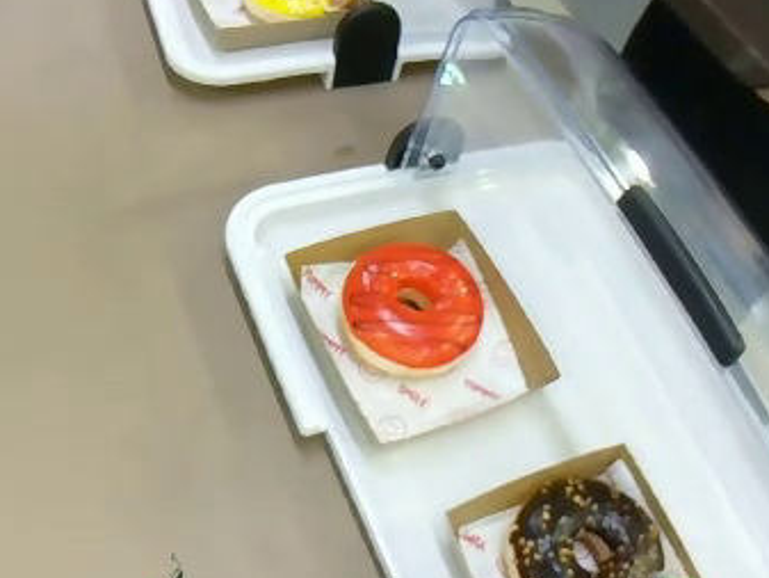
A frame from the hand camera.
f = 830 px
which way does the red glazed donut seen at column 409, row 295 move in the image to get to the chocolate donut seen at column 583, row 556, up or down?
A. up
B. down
B
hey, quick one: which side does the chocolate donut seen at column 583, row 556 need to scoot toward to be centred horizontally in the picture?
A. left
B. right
A
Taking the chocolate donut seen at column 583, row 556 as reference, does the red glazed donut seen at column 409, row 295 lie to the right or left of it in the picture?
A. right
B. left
B
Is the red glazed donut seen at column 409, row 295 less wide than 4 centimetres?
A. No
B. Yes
A
